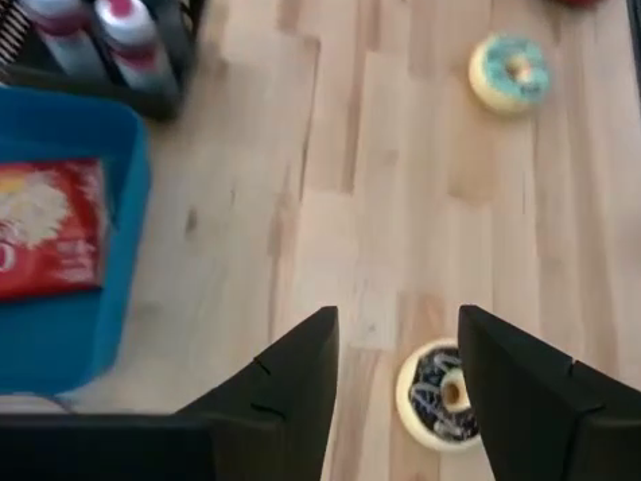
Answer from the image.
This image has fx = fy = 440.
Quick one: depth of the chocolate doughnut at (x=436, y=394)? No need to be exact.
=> About 12 inches.
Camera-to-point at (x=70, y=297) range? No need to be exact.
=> About 13 inches.
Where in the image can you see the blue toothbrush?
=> I'd need a view that shows the blue toothbrush, and this one doesn't.
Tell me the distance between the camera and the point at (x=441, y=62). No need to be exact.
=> About 17 inches.
